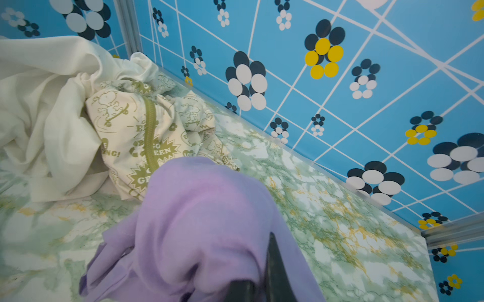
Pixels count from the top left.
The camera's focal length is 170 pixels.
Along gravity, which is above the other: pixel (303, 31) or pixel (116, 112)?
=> pixel (303, 31)
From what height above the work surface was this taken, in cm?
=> 39.5 cm
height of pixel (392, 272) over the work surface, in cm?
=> 0.0 cm
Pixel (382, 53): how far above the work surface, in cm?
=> 31.7 cm
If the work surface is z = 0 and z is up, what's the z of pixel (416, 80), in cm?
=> 30.5 cm
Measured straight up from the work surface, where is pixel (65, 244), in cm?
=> 0.0 cm
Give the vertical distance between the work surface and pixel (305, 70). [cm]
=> 21.7 cm
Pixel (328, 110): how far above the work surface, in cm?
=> 15.7 cm
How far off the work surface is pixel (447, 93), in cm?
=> 31.0 cm
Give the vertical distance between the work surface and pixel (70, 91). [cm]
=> 14.6 cm
